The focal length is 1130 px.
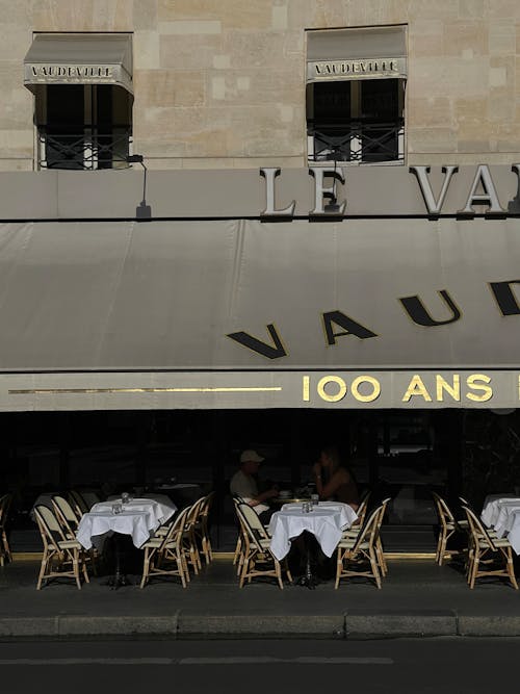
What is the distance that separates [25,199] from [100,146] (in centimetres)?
129

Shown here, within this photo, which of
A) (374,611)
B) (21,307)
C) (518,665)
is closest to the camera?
(518,665)

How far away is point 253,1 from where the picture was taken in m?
15.0

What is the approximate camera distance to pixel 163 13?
15000 mm

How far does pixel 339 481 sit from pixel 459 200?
387cm

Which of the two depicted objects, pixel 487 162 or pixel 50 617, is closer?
pixel 50 617

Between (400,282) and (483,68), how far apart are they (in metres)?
3.47

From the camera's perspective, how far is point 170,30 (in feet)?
49.2

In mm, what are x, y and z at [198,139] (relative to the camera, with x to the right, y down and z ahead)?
(-822, -2750, 14969)

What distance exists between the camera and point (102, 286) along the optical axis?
13.3m

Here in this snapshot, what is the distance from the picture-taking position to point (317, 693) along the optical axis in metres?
8.31

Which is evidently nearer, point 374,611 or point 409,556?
point 374,611

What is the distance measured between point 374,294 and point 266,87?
371cm

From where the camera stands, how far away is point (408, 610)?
10.8 m

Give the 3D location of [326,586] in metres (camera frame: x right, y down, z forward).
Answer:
(0.72, 2.62, 12.33)

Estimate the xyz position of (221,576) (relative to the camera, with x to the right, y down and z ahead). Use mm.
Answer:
(-451, 2657, 13023)

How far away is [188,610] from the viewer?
10.9 m

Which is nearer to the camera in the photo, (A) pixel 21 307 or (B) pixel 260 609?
(B) pixel 260 609

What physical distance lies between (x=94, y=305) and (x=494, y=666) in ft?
20.3

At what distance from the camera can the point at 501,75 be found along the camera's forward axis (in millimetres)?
14516

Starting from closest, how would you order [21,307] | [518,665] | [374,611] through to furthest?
[518,665] → [374,611] → [21,307]

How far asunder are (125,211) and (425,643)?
23.4 ft

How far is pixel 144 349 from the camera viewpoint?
476 inches
